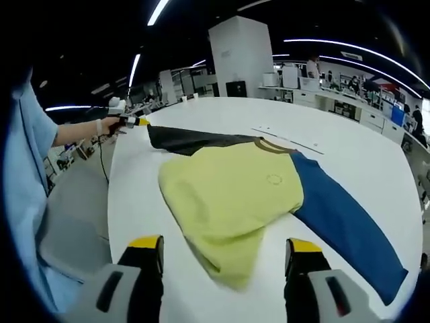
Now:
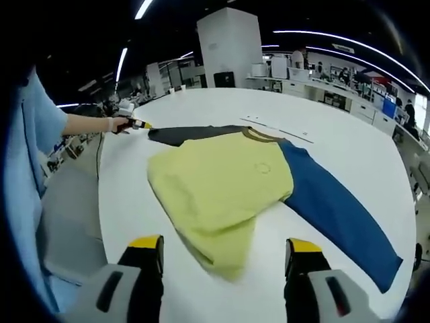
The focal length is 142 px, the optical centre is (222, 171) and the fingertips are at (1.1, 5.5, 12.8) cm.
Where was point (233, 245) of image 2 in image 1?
[241, 255]
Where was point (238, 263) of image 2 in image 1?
[245, 272]
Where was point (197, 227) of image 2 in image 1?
[206, 234]
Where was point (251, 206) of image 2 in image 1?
[261, 216]
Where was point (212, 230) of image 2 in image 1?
[221, 238]
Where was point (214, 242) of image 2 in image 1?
[222, 251]
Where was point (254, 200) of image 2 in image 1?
[265, 210]
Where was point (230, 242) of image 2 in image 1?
[238, 251]
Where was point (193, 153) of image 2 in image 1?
[206, 162]
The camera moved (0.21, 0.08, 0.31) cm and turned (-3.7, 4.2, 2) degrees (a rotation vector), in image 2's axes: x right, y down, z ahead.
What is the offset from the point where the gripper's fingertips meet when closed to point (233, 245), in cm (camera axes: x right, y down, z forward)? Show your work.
In image 1: (241, 255)
Lens distortion: too large to triangulate
Depth ≈ 17.5 cm
Right of the camera ≈ 1.6 cm
Down from the camera ≈ 10.1 cm
From the fingertips = (right, down, depth) - fingertips = (1.6, 10.1, 17.5) - (1.1, 5.5, 12.8) = (0.5, 4.6, 4.7) cm
Between the fingers? no
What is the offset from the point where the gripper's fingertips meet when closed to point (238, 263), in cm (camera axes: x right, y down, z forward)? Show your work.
In image 1: (245, 272)
Lens distortion: too large to triangulate
Depth ≈ 15.8 cm
Right of the camera ≈ 2.2 cm
Down from the camera ≈ 12.1 cm
From the fingertips = (right, down, depth) - fingertips = (2.2, 12.1, 15.8) - (1.1, 5.5, 12.8) = (1.1, 6.6, 3.0) cm
Between the fingers? no
